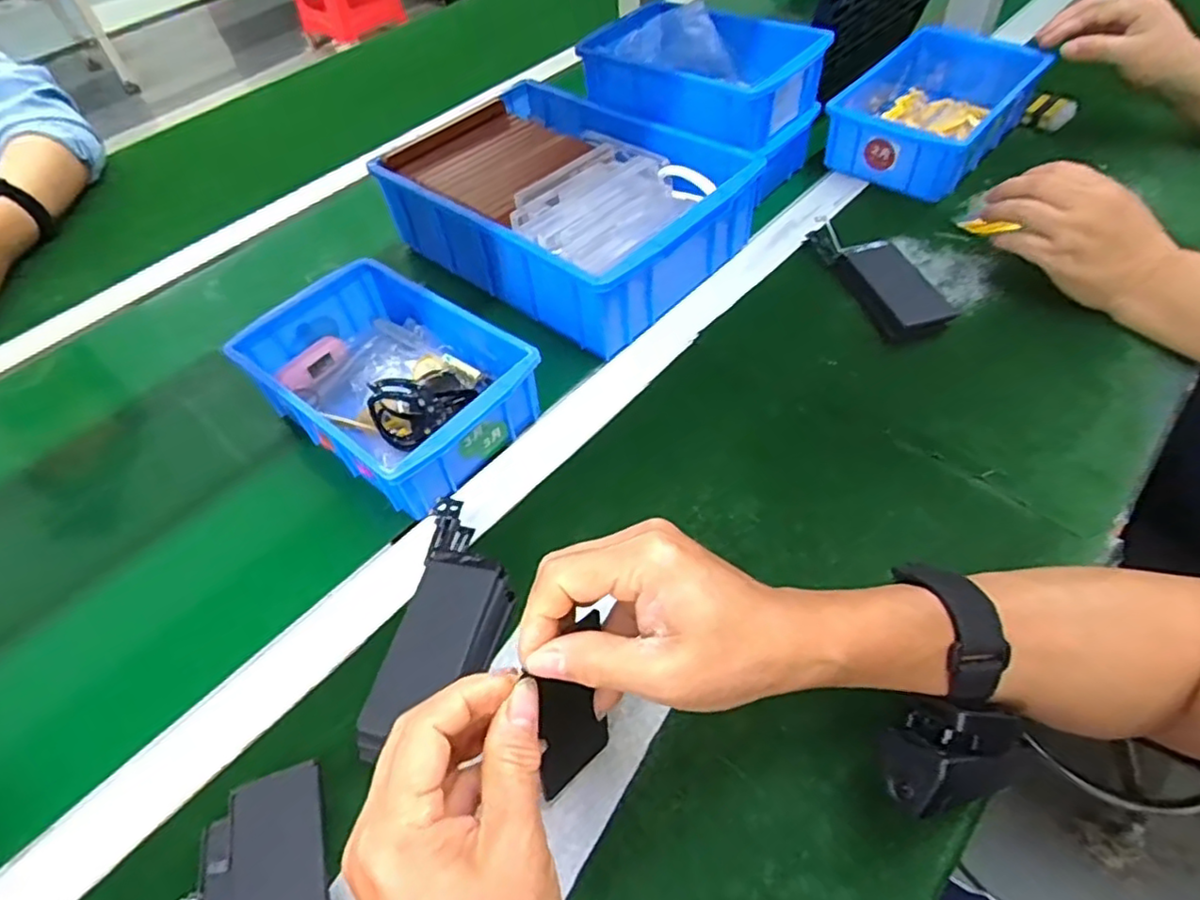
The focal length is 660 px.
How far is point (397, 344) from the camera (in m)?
0.45
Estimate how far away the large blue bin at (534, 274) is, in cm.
58.4
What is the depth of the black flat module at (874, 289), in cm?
54.8
